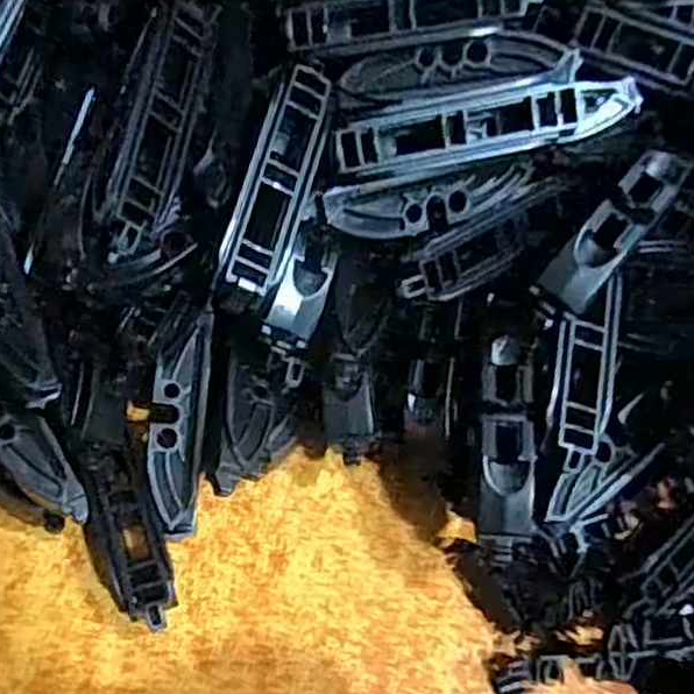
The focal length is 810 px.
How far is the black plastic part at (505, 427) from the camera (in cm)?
24.3
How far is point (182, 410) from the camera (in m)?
0.268
